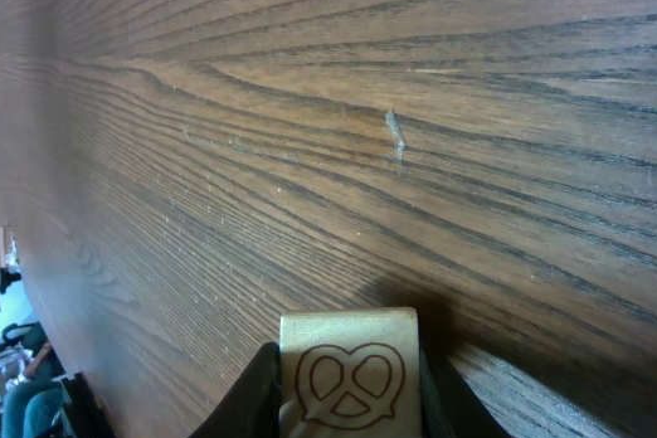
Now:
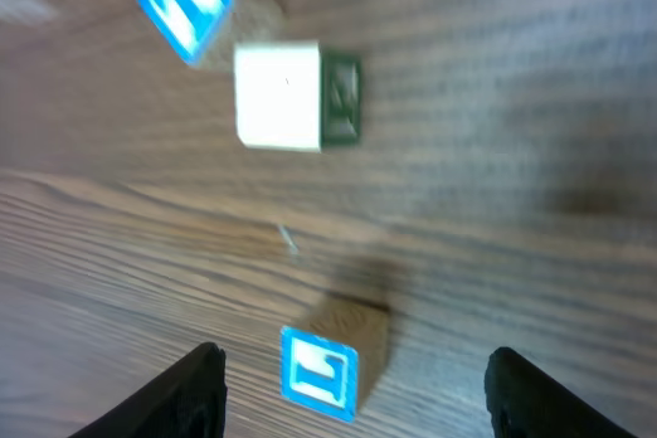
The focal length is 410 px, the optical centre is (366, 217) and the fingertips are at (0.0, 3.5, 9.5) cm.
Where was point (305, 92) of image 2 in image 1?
out of view
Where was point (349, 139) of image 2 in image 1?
out of view
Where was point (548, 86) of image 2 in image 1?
out of view
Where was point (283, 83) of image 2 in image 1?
out of view
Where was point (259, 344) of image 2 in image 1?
[334, 290]
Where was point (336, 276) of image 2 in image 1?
[451, 193]
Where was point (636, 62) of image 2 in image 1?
out of view
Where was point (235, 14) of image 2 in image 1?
out of view
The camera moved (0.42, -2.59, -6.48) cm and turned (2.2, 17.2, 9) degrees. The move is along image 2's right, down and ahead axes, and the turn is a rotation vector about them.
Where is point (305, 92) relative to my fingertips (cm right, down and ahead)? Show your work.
In image 1: out of view, so can't triangulate
Depth ≈ 12.1 cm
Right of the camera = (x - centre x) · depth / focal length = (305 - 366) · 12.1 / 410 = -1.8 cm
Down from the camera = (y - centre y) · depth / focal length = (92 - 217) · 12.1 / 410 = -3.7 cm
Offset = (right, down, depth) - fingertips = (-1.8, -3.7, 12.1) - (0.0, 3.5, 9.5) = (-1.8, -7.2, 2.6) cm
Between the fingers? no
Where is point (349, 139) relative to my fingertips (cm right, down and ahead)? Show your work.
In image 1: out of view, so can't triangulate
Depth ≈ 14.3 cm
Right of the camera = (x - centre x) · depth / focal length = (349 - 366) · 14.3 / 410 = -0.6 cm
Down from the camera = (y - centre y) · depth / focal length = (139 - 217) · 14.3 / 410 = -2.7 cm
Offset = (right, down, depth) - fingertips = (-0.6, -2.7, 14.3) - (0.0, 3.5, 9.5) = (-0.6, -6.2, 4.8) cm
Between the fingers? no
